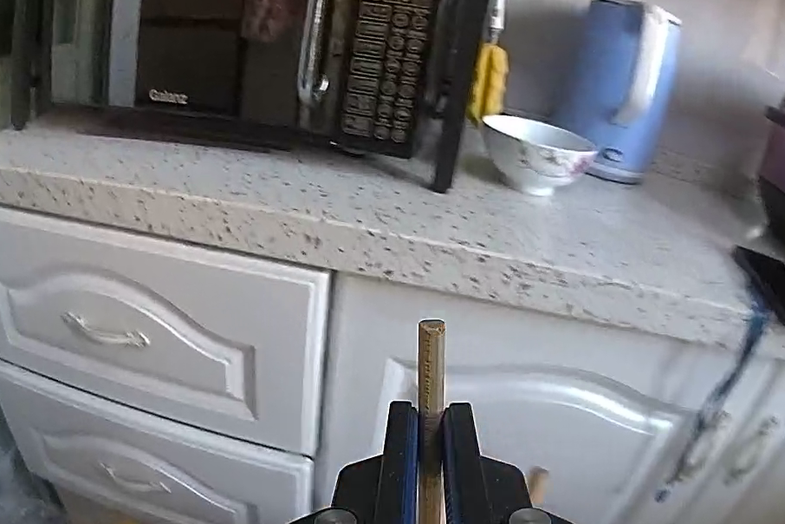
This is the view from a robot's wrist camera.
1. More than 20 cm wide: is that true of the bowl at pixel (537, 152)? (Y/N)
N
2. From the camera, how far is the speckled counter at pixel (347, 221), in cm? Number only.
40.8
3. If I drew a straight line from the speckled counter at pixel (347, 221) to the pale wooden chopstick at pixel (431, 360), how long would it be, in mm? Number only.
291
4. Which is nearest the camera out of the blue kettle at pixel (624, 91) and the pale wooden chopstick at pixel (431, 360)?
pale wooden chopstick
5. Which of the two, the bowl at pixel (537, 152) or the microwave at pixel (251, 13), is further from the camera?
bowl
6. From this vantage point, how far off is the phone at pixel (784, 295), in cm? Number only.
44.0
